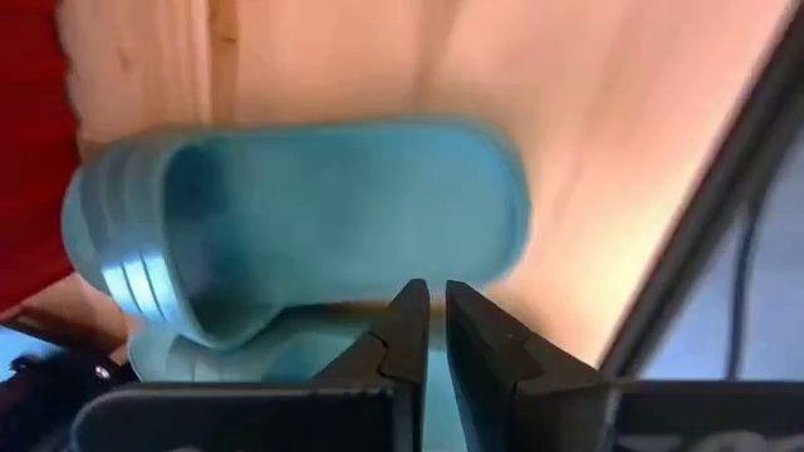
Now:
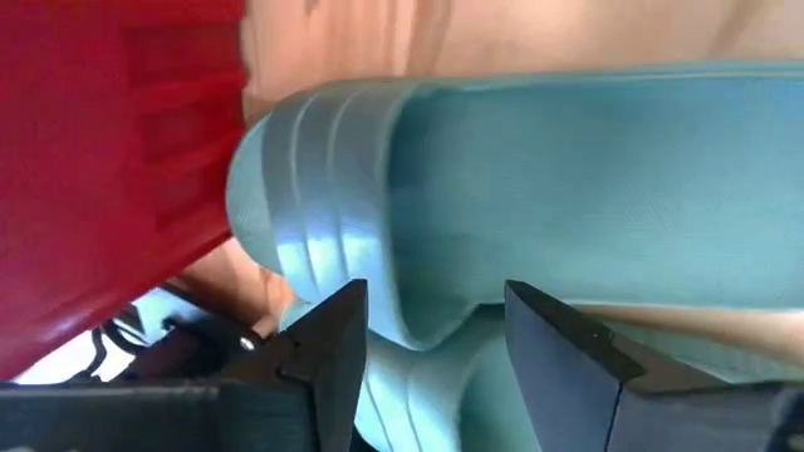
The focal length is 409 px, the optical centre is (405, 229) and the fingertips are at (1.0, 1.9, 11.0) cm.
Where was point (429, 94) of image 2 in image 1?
[202, 143]
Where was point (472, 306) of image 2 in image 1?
[278, 310]
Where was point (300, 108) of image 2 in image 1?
[106, 155]
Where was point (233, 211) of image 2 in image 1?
[69, 244]
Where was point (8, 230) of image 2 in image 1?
out of view
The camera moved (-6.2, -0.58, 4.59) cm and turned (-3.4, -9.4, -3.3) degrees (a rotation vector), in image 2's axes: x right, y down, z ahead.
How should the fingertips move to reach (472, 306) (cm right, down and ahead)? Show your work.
Match in image 1: (278, 310)
Lens distortion: small
Without the rotation = (278, 310) rotated by (3.4, 9.4, 3.3) degrees = (346, 277)
Shift in x = 346 - 472 = -126 px
Pixels from centre = 346 - 405 = -59 px
Depth = (focal length * move right - pixels from centre * move ahead) / shift = (409 * (-6.2) - (-59) * 4.59) / (-126) = (-2535.8 - (-270.81)) / (-126) = -2264.99 / (-126) = 18.0 cm
Right of the camera = (x - centre x) * depth / focal length = (472 - 405) * 18.0 / 409 = 2.9 cm
Down from the camera = (y - centre y) * depth / focal length = (306 - 229) * 18.0 / 409 = 3.4 cm
Offset = (right, down, depth) - fingertips = (2.9, 3.4, 18.0) - (1.0, 1.9, 11.0) = (1.9, 1.5, 7.0) cm
Between the fingers? no
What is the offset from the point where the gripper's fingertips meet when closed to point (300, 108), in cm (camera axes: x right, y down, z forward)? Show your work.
Match in image 1: (106, 155)
Lens distortion: small
Without the rotation = (106, 155) rotated by (3.4, 9.4, 3.3) degrees = (200, 124)
Shift in x = 200 - 300 = -100 px
Pixels from centre = 200 - 405 = -205 px
Depth = (focal length * move right - pixels from centre * move ahead) / shift = (409 * (-6.2) - (-205) * 4.59) / (-100) = (-2535.8 - (-940.95)) / (-100) = -1594.85 / (-100) = 15.9 cm
Right of the camera = (x - centre x) * depth / focal length = (300 - 405) * 15.9 / 409 = -4.1 cm
Down from the camera = (y - centre y) * depth / focal length = (108 - 229) * 15.9 / 409 = -4.7 cm
Offset = (right, down, depth) - fingertips = (-4.1, -4.7, 15.9) - (1.0, 1.9, 11.0) = (-5.1, -6.6, 4.9) cm
Between the fingers? no
